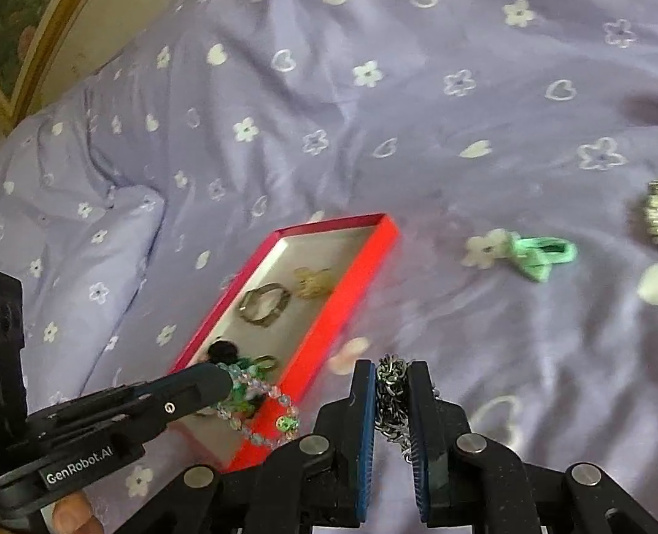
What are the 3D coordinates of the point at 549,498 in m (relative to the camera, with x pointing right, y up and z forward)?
(0.041, -0.045, 0.054)

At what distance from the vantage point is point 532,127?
0.350 m

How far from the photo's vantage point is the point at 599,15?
0.310 meters

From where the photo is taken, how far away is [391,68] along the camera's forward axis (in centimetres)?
50.5

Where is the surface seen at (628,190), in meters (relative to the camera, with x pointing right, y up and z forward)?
(0.232, 0.063, 0.225)

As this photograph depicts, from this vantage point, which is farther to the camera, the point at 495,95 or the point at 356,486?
the point at 495,95

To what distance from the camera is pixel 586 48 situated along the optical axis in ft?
1.134

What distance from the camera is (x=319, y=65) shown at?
53.5cm

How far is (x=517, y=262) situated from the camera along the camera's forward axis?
251 mm

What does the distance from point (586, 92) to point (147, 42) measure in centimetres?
83.7

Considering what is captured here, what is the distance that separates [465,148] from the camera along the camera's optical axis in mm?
396

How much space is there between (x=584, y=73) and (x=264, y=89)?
488 mm

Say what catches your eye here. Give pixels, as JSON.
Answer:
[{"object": "silver chain", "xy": [390, 399]}]

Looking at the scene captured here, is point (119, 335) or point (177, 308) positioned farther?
point (119, 335)

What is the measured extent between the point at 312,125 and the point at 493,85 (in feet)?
0.958

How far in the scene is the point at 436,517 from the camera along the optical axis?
0.059 m

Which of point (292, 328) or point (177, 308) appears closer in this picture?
point (292, 328)

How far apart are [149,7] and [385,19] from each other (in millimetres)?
714
